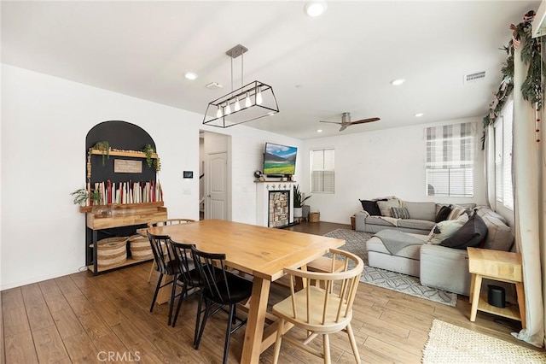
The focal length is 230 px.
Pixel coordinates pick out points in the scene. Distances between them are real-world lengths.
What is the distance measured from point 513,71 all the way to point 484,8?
89 cm

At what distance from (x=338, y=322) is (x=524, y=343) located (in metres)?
1.81

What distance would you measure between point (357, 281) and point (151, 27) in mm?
2674

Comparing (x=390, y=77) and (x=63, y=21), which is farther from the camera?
(x=390, y=77)

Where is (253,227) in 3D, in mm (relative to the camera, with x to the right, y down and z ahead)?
(-234, 557, 2771)

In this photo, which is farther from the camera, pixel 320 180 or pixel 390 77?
pixel 320 180

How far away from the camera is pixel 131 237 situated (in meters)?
3.50

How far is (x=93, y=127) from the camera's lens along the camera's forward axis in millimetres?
3377

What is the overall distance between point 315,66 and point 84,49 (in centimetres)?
253

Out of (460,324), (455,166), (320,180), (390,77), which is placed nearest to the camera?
(460,324)

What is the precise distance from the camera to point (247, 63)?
8.75 ft

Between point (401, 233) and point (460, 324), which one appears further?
point (401, 233)

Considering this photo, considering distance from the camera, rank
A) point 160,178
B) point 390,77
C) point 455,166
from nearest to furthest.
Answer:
point 390,77, point 160,178, point 455,166

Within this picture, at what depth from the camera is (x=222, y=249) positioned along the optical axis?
1.87 m

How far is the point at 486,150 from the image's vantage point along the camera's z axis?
462cm

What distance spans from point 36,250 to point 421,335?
4459 millimetres

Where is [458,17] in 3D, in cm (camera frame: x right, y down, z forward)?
(157, -139, 193)

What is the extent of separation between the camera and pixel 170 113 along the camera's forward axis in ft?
13.9

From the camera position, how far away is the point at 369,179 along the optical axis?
6.44m

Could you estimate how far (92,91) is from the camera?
335cm

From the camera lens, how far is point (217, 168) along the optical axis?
6051 mm

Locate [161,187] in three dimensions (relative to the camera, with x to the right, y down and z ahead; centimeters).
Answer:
(-201, 10, 410)

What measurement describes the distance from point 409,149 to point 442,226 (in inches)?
138
